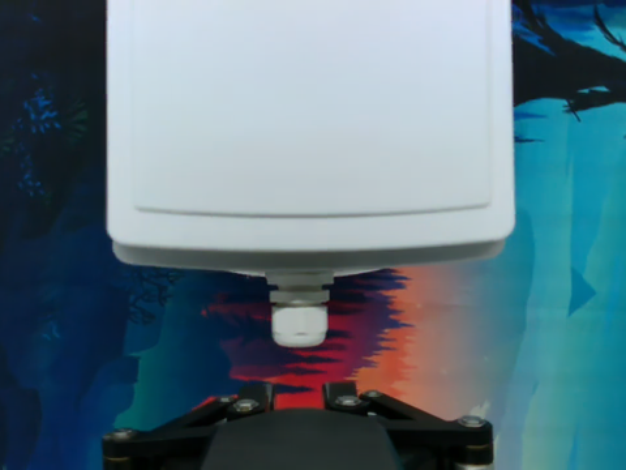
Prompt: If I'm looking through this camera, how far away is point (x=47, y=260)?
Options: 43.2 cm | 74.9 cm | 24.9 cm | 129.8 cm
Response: 43.2 cm

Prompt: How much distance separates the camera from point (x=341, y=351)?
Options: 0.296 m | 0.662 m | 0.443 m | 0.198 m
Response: 0.443 m

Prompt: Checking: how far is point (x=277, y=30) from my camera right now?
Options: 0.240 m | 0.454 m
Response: 0.240 m

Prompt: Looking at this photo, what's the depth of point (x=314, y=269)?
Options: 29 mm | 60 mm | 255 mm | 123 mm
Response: 255 mm

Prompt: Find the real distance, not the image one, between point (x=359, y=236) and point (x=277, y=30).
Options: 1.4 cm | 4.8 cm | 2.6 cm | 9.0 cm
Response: 9.0 cm

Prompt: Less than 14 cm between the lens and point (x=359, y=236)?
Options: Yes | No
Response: No

